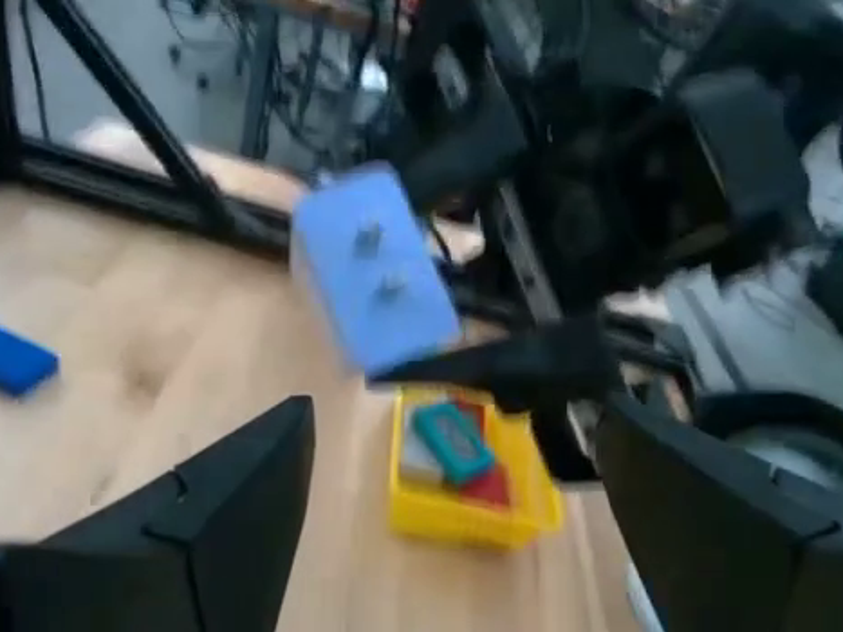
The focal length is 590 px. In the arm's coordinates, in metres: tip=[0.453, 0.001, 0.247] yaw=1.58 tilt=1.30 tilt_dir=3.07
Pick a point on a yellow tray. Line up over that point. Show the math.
Yellow tray: pixel (453, 519)
Where the gripper would land: below the image
Error right in the image ≈ 0.085 m
Error up in the image ≈ 0.144 m
Image right, in the arm's axes = (cos(yaw), sin(yaw)) = (cos(1.58), sin(1.58)) = (-0.009, 1.000)
Image up, in the arm's axes = (-sin(yaw), cos(yaw)) = (-1.000, -0.009)
Move = error right × image right + error up × image up = 0.085 × (-0.009, 1.000) + 0.144 × (-1.000, -0.009) = (-0.145, 0.084) m
New position = tip + move = (0.453, 0.001) + (-0.145, 0.084) = (0.308, 0.085) m
Length of the move = √((-0.145)² + 0.084²) = 0.168 m
Lined up already (within 0.02 m)? 0.168 ≥ 0.02, so no
